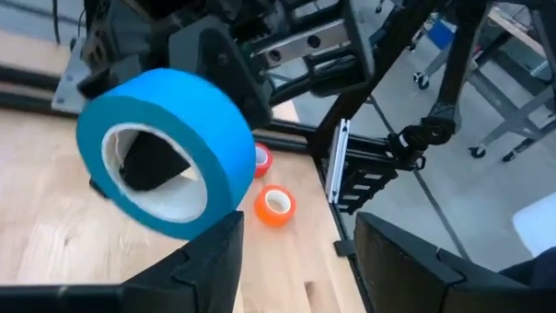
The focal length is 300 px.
fingertips to the roll @ (164, 151) under 34 millimeters?
=> no
